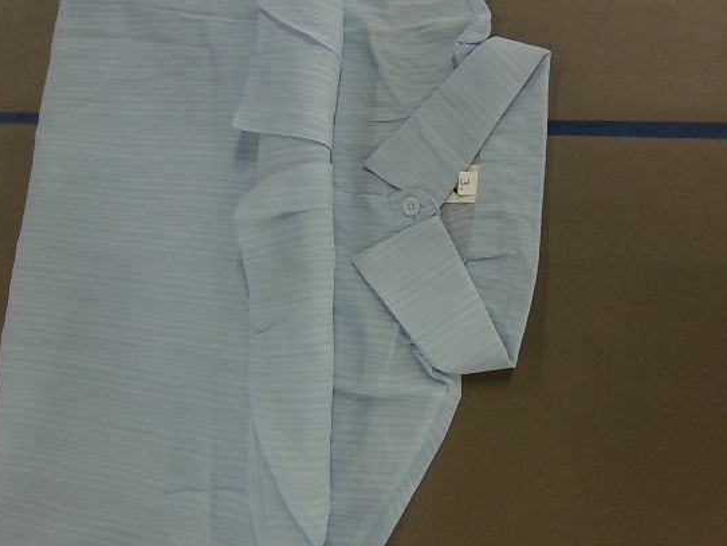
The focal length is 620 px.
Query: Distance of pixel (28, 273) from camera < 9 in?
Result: no
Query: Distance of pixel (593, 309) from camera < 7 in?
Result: no
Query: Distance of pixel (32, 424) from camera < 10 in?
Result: no
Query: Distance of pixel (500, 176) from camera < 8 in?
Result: no
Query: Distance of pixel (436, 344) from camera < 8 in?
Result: no
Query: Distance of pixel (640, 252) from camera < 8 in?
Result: no
